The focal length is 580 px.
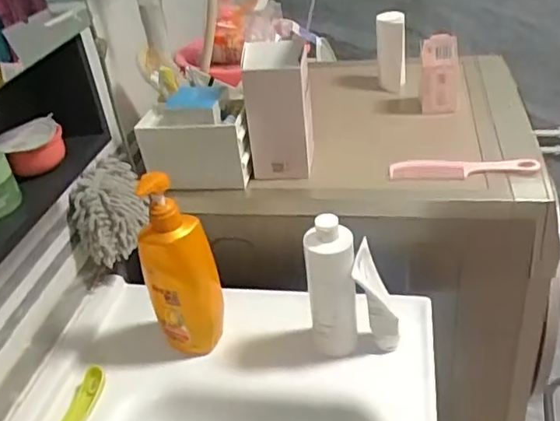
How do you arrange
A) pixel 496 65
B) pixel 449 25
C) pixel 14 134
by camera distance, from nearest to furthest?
1. pixel 14 134
2. pixel 496 65
3. pixel 449 25

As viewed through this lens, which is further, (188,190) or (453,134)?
(453,134)

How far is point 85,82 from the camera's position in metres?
0.695

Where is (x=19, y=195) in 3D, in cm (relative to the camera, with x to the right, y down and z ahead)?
(-27.1, -1.5, 59.8)

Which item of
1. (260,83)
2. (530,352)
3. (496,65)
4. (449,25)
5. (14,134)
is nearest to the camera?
(14,134)

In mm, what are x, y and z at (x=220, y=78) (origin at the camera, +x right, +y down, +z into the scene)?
(-111, -247, 1076)

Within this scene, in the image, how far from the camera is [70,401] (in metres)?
0.746

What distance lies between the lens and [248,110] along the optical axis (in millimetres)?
854

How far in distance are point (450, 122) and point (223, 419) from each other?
2.163 ft

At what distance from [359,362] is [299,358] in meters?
0.084

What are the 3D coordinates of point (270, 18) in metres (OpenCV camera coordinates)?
(-0.018, -0.360, 1.079)

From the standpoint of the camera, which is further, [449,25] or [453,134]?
[449,25]

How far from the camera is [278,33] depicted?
3.676 ft

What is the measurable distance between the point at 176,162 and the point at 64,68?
0.236m

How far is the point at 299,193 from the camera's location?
2.861 feet

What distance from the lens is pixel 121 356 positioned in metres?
0.829

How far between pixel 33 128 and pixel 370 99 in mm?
649

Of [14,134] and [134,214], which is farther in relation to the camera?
[134,214]

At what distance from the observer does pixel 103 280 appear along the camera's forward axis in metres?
0.886

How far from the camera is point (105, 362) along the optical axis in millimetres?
816

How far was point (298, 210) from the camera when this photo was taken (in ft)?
2.861

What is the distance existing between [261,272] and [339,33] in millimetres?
1212

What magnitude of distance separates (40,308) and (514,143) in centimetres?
89.4
